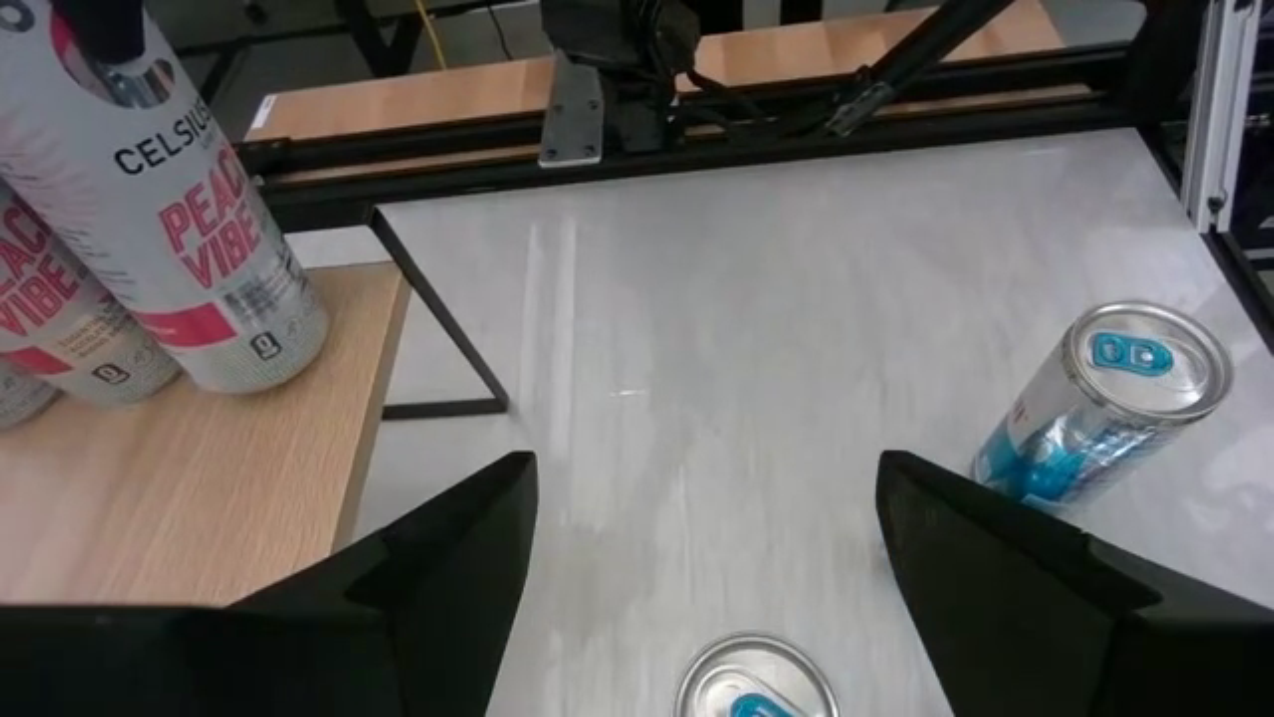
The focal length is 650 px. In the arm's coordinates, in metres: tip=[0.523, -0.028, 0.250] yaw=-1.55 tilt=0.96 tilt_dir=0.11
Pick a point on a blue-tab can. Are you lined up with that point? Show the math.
Blue-tab can: pixel (1095, 409)
Going straight down, the gripper lands at: (733, 691)
Error right in the image ≈ 0.144 m
Error up in the image ≈ 0.075 m
Image right, in the arm's axes = (cos(yaw), sin(yaw)) = (cos(-1.55), sin(-1.55)) = (0.021, -1.000)
Image up, in the arm's axes = (-sin(yaw), cos(yaw)) = (1.000, 0.021)
Move = error right × image right + error up × image up = 0.144 × (0.021, -1.000) + 0.075 × (1.000, 0.021) = (0.078, -0.142) m
Target = tip + move = (0.523, -0.028) + (0.078, -0.142) = (0.601, -0.170) m
Length of the move = √(0.078² + (-0.142)²) = 0.162 m
Lined up (within 0.02 m)? 0.162 ≥ 0.02, so no
